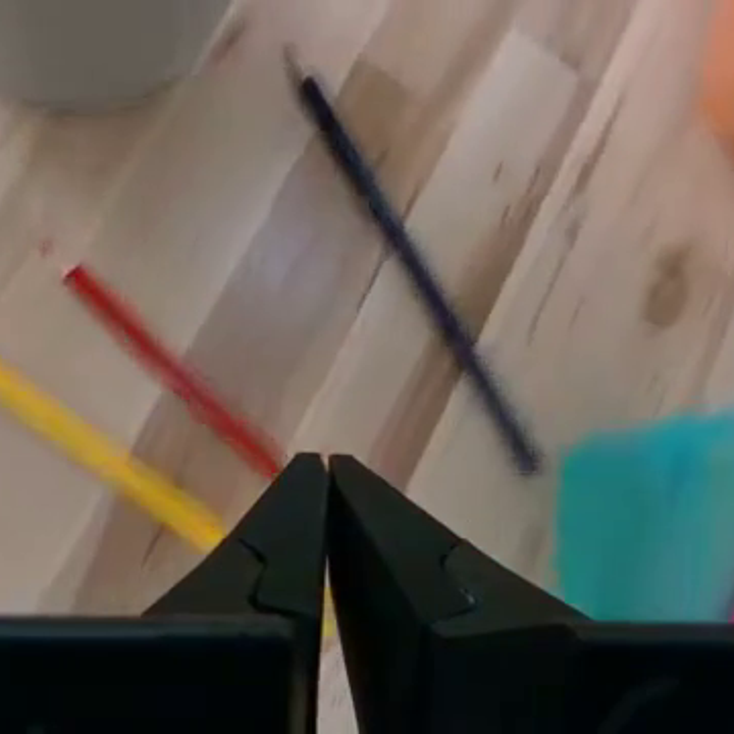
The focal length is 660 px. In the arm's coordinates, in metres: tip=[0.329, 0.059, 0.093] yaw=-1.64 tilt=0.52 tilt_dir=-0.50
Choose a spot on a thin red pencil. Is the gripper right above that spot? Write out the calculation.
Thin red pencil: pixel (245, 439)
Where the gripper would land: (231, 469)
Offset right in the image ~ 0.004 m
Offset up in the image ~ 0.010 m
Image right, in the arm's axes = (cos(yaw), sin(yaw)) = (cos(-1.64), sin(-1.64)) = (-0.069, -0.998)
Image up, in the arm's axes = (-sin(yaw), cos(yaw)) = (0.998, -0.069)
Move = offset right * image right + offset up * image up = 0.004 * (-0.069, -0.998) + 0.010 * (0.998, -0.069) = (0.010, -0.005) m
New position = tip + move = (0.329, 0.059) + (0.010, -0.005) = (0.339, 0.054) m
Distance to move = sqrt(0.010**2 + (-0.005)**2) = 0.011 m
Lined up (within 0.02 m)? 0.011 < 0.02, so yes
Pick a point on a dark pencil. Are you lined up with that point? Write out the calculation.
Dark pencil: pixel (345, 153)
Where the gripper would land: (231, 469)
Offset right in the image ~ 0.039 m
Offset up in the image ~ 0.109 m
Image right, in the arm's axes = (cos(yaw), sin(yaw)) = (cos(-1.64), sin(-1.64)) = (-0.069, -0.998)
Image up, in the arm's axes = (-sin(yaw), cos(yaw)) = (0.998, -0.069)
Move = offset right * image right + offset up * image up = 0.039 * (-0.069, -0.998) + 0.109 * (0.998, -0.069) = (0.106, -0.046) m
New position = tip + move = (0.329, 0.059) + (0.106, -0.046) = (0.435, 0.013) m
Distance to move = sqrt(0.106**2 + (-0.046)**2) = 0.116 m
Lined up (within 0.02 m)? 0.116 >= 0.02, so no
